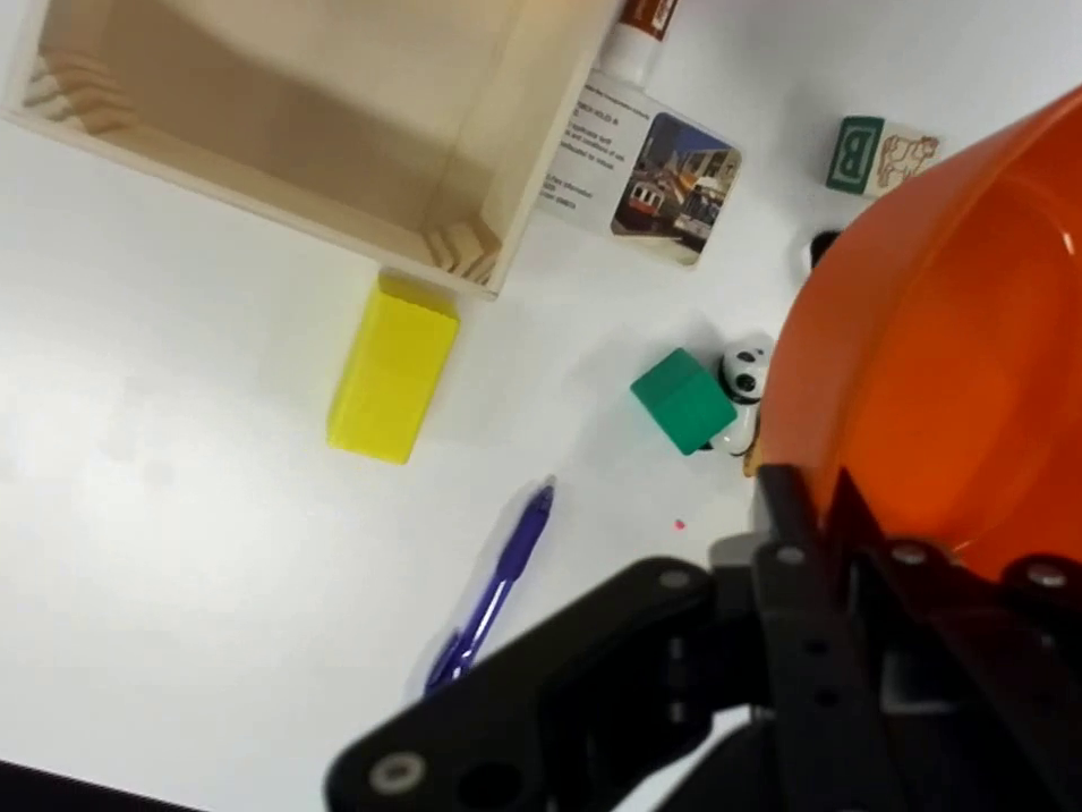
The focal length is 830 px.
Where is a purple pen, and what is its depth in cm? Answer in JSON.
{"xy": [487, 603], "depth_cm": 37.0}
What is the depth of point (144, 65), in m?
0.26
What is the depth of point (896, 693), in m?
0.12
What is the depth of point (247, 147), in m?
0.28
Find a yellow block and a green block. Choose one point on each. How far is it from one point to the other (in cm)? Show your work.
Yellow block: pixel (407, 326), depth ≈ 29.0 cm
Green block: pixel (679, 394), depth ≈ 34.0 cm
Difference in the image plane ≈ 9.9 cm
Depth difference = 34.0 − 29.0 = 5.0 cm
Total distance = √(difference in the image plane² + depth difference²) = √(9.9² + 5.0²) = 11.1 cm
